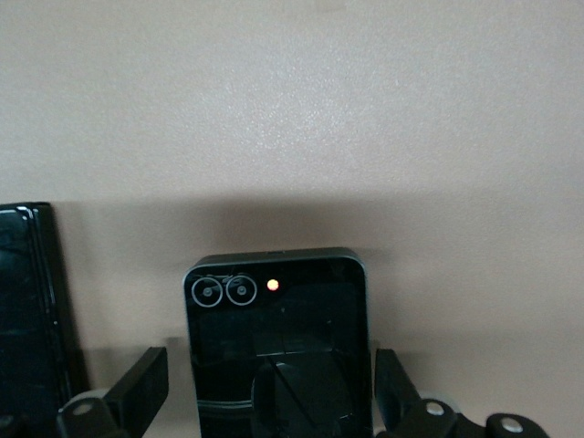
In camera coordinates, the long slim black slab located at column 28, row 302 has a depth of 140 mm.
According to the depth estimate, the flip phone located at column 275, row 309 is 134 mm from the camera.
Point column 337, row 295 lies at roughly 133 mm from the camera.
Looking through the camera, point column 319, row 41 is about 136 mm away.
